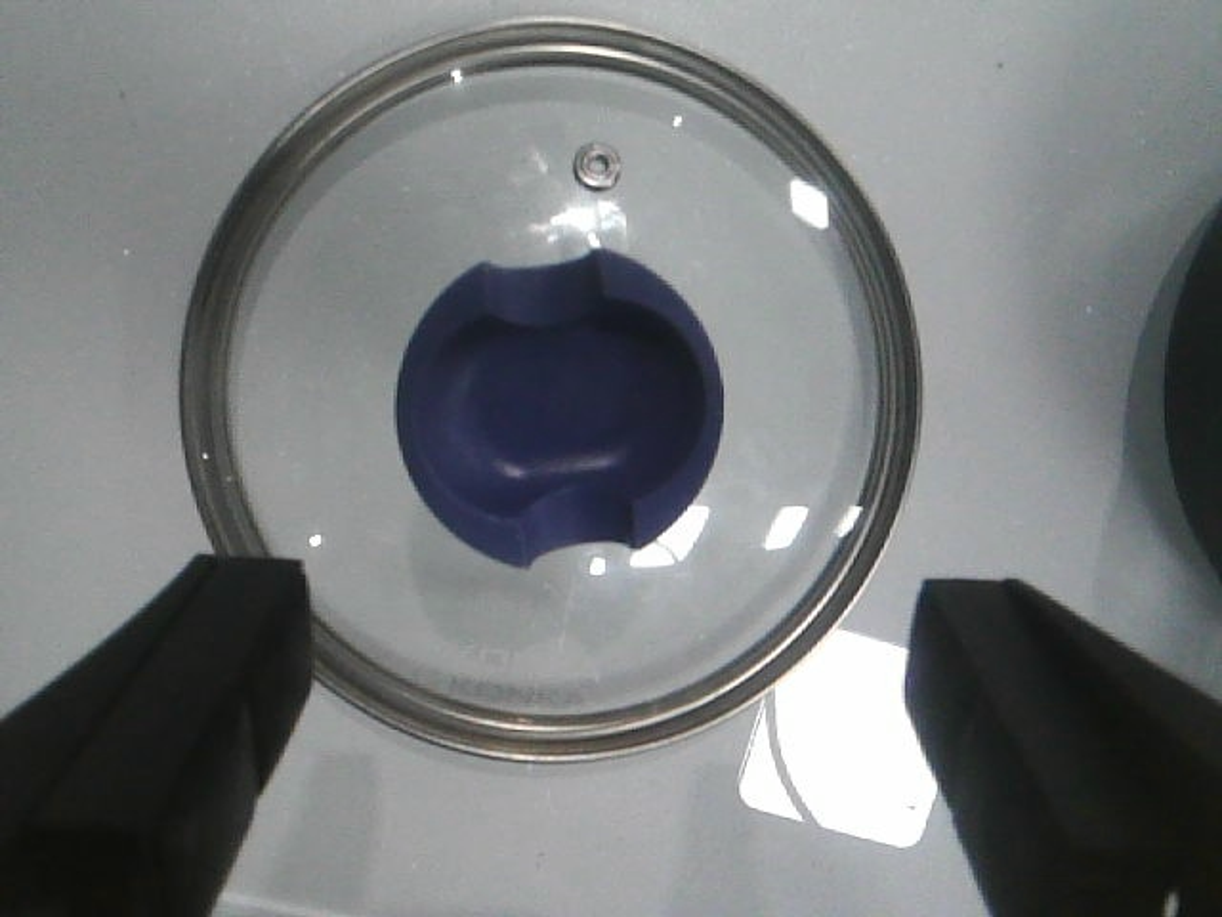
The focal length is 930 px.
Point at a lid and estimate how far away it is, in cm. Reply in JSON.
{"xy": [548, 348], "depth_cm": 18.1}
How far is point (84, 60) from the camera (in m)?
0.220
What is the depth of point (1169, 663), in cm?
24.6
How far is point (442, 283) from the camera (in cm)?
22.7
